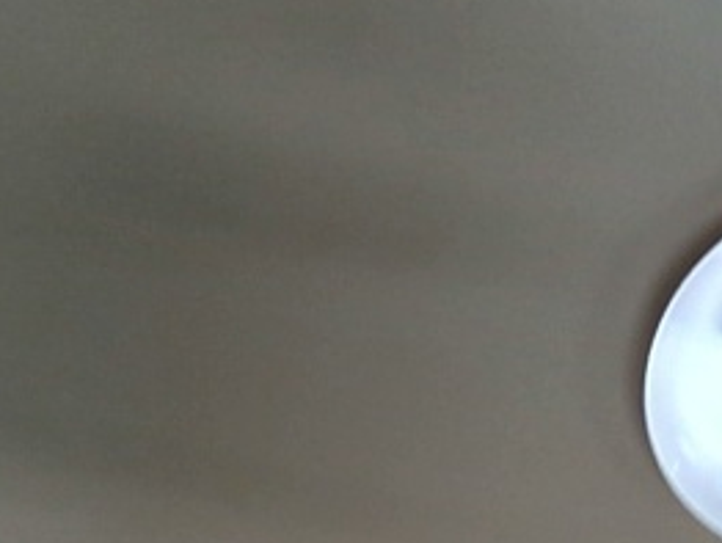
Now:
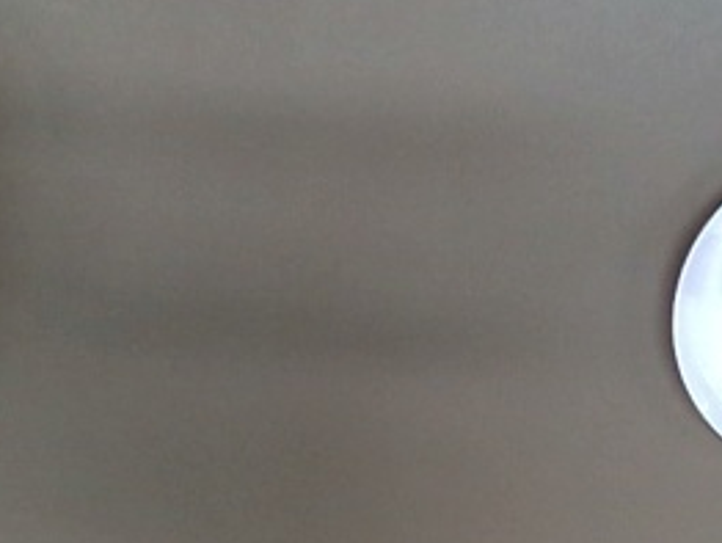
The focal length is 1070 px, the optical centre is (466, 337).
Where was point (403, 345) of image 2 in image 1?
[318, 317]
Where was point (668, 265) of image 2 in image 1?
[658, 284]
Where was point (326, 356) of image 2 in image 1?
[221, 313]
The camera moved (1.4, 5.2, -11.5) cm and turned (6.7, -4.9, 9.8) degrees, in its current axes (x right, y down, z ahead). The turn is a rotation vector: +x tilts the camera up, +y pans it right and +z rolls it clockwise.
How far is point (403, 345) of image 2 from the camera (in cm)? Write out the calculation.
In image 1: (318, 317)
Lens distortion: small
Corrected for the turn = (318, 317) rotated by (-6.7, 4.9, -9.8) degrees = (419, 459)
Disparity in y = 459 − 345 = 114 px
Pixels from centre = 459 − 337 = 122 px
Depth = (focal length × move down − pixels from centre × move ahead) / disparity = (1070 × 5.2 − 122 × (-11.5)) / 114 = (5564 − (-1403)) / 114 = 6967 / 114 = 61.1 cm
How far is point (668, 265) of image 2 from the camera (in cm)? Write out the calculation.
In image 1: (658, 284)
Lens distortion: small
Corrected for the turn = (658, 284) rotated by (-6.7, 4.9, -9.8) degrees = (752, 368)
Disparity in y = 368 − 265 = 103 px
Pixels from centre = 368 − 337 = 31 px
Depth = (focal length × move down − pixels from centre × move ahead) / disparity = (1070 × 5.2 − 31 × (-11.5)) / 103 = (5564 − (-356.5)) / 103 = 5920.5 / 103 = 57.5 cm
